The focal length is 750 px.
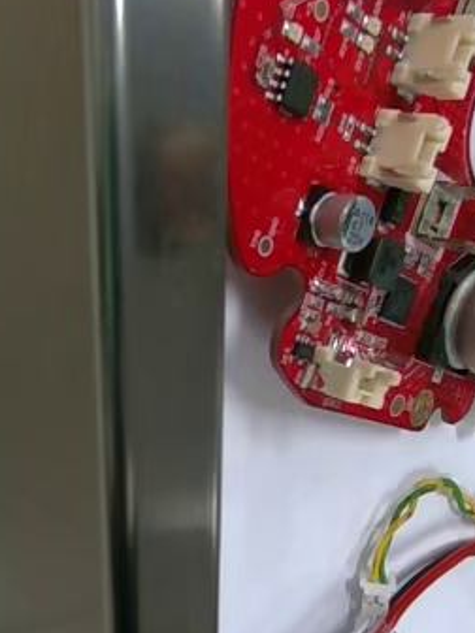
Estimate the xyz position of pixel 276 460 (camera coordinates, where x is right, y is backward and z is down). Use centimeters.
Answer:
(0.7, -13.3, 2.6)

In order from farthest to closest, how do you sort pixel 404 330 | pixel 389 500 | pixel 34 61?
pixel 389 500 → pixel 404 330 → pixel 34 61

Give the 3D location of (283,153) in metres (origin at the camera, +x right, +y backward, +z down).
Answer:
(0.006, -0.108, -0.022)

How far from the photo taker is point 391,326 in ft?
0.410

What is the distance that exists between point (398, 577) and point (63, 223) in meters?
0.103

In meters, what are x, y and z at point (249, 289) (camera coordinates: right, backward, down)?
(0.002, -0.124, -0.004)

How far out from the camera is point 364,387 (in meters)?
0.122

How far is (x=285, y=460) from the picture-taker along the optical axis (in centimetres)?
13.4

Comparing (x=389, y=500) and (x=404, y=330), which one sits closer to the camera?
(x=404, y=330)

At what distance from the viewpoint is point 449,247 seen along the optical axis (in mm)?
129

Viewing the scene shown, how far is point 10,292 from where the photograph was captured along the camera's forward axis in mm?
105

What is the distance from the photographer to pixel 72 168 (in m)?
0.107

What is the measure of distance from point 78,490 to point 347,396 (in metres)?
0.045

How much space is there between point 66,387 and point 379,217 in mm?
54

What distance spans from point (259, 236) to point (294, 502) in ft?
0.180

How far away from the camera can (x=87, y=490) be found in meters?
0.116

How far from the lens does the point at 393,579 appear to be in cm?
15.4

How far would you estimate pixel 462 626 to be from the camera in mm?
170

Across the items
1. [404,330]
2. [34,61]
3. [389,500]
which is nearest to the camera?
[34,61]

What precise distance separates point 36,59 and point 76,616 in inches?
3.39

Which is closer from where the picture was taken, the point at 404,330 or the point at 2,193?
the point at 2,193

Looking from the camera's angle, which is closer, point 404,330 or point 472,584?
point 404,330

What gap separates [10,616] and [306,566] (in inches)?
2.30
